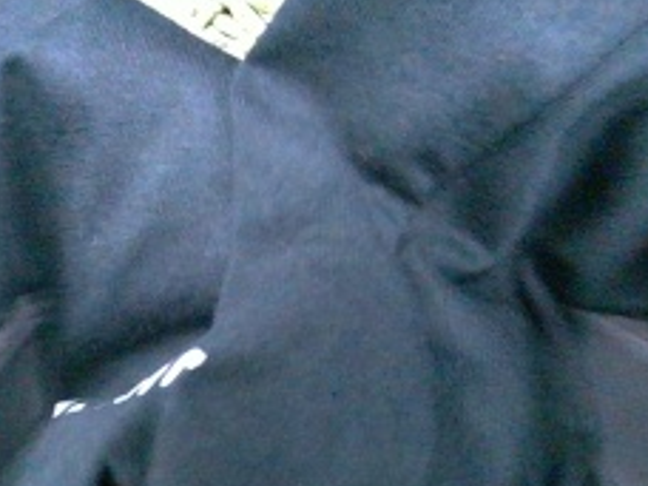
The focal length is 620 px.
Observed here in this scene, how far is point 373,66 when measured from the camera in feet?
0.323

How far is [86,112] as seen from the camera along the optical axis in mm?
96

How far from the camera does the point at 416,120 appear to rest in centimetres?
9.7

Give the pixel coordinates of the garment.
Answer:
(331, 294)

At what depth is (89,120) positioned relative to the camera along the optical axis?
0.314ft

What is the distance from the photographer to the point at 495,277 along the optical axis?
0.095m

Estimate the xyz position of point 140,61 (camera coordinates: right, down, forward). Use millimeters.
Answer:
(-31, -30, 102)

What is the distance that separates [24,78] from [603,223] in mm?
91

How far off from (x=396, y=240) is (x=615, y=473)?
4.4cm

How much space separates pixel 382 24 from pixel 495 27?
17 mm

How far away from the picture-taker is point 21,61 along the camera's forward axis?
9.3cm

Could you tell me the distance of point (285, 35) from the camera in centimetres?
10.0

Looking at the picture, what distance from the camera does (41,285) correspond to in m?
0.094

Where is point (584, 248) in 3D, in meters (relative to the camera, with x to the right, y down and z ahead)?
(0.038, 0.001, 0.097)

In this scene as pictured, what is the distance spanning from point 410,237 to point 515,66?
30mm
